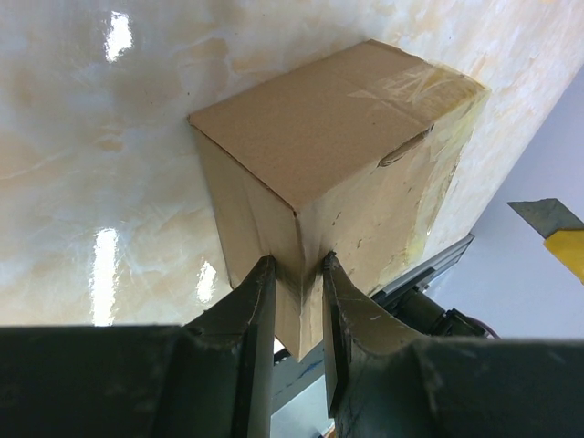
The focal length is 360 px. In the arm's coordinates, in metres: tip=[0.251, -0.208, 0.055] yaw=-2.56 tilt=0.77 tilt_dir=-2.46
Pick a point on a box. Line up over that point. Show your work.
Box: at (333, 155)
Where the gripper would land: (298, 265)
Error right in the image ≈ 0.012 m
Error up in the image ≈ 0.052 m
Image right, in the arm's axes = (cos(yaw), sin(yaw)) = (cos(-2.56), sin(-2.56)) = (-0.836, -0.549)
Image up, in the arm's axes = (-sin(yaw), cos(yaw)) = (0.549, -0.836)
Move = error right × image right + error up × image up = 0.012 × (-0.836, -0.549) + 0.052 × (0.549, -0.836) = (0.019, -0.050) m
New position = tip + move = (0.251, -0.208) + (0.019, -0.050) = (0.270, -0.258) m
Length of the move = √(0.019² + (-0.050)²) = 0.053 m
Already lined up (within 0.02 m)? 0.053 ≥ 0.02, so no
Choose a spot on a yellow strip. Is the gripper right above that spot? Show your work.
Yellow strip: at (564, 244)
Where the gripper would land: (298, 265)
Error right in the image ≈ 0.079 m
Error up in the image ≈ 0.010 m
Image right, in the arm's axes = (cos(yaw), sin(yaw)) = (cos(-2.56), sin(-2.56)) = (-0.836, -0.549)
Image up, in the arm's axes = (-sin(yaw), cos(yaw)) = (0.549, -0.836)
Move = error right × image right + error up × image up = 0.079 × (-0.836, -0.549) + 0.010 × (0.549, -0.836) = (-0.061, -0.052) m
New position = tip + move = (0.251, -0.208) + (-0.061, -0.052) = (0.190, -0.260) m
Length of the move = √((-0.061)² + (-0.052)²) = 0.080 m
Lined up (within 0.02 m)? 0.080 ≥ 0.02, so no
